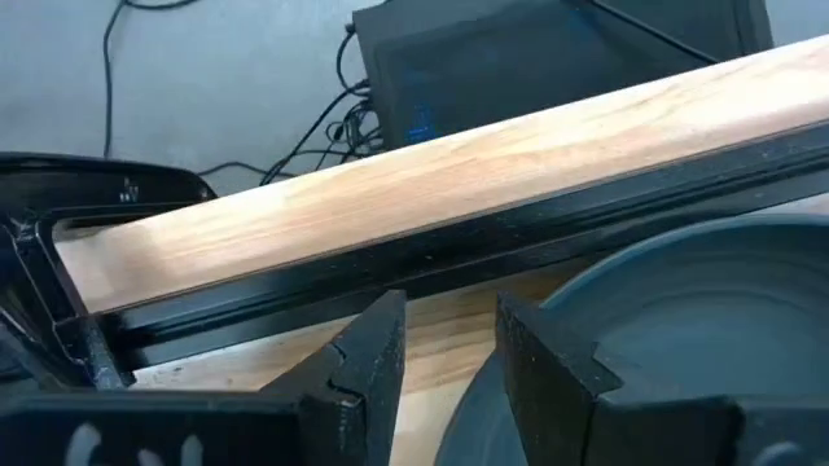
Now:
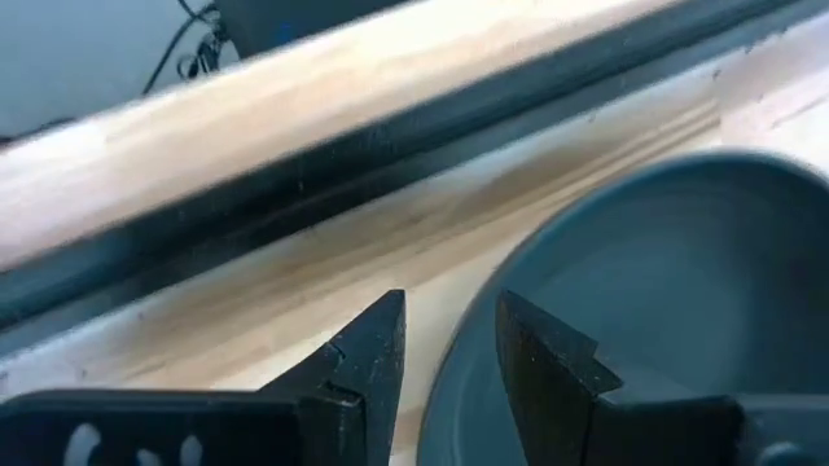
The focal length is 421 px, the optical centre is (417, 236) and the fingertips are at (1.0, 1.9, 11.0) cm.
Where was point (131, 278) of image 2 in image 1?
[282, 312]
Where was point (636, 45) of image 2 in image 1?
[780, 159]
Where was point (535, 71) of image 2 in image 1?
[664, 176]
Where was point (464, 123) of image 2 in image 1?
[588, 218]
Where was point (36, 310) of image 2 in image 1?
[201, 328]
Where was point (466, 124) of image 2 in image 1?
[590, 219]
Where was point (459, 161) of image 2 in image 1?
[580, 251]
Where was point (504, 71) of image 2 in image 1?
[631, 174]
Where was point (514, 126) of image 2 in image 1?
[638, 225]
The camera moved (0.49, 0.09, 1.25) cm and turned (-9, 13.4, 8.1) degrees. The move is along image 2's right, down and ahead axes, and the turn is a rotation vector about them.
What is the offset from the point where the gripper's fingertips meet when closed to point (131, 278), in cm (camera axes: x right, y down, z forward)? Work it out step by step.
Match in image 1: (282, 312)
Lens distortion: too large to triangulate
Estimated depth ≈ 10.4 cm
Right of the camera = (x - centre x) · depth / focal length = (131 - 417) · 10.4 / 421 = -7.1 cm
Down from the camera = (y - centre y) · depth / focal length = (278 - 236) · 10.4 / 421 = 1.0 cm
Offset = (right, down, depth) - fingertips = (-7.1, 1.0, 10.4) - (1.0, 1.9, 11.0) = (-8.1, -0.9, -0.6) cm
Between the fingers? no
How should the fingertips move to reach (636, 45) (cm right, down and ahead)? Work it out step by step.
Match in image 1: (780, 159)
Lens distortion: small
With the camera's turn undone = (780, 159) rotated by (9, -13.4, -8.1) degrees = (631, 66)
Disparity in y = 66 - 45 = 21 px
Pixels from centre = 66 - 236 = -170 px
Depth = (focal length · move down - pixels from centre · move ahead) / disparity = (421 · 0.09 - (-170) · 1.25) / 21 = (37.89 - (-212.5)) / 21 = 250.39 / 21 = 11.9 cm
Right of the camera = (x - centre x) · depth / focal length = (636 - 417) · 11.9 / 421 = 6.2 cm
Down from the camera = (y - centre y) · depth / focal length = (45 - 236) · 11.9 / 421 = -5.4 cm
Offset = (right, down, depth) - fingertips = (6.2, -5.4, 11.9) - (1.0, 1.9, 11.0) = (5.2, -7.3, 0.9) cm
Between the fingers? no
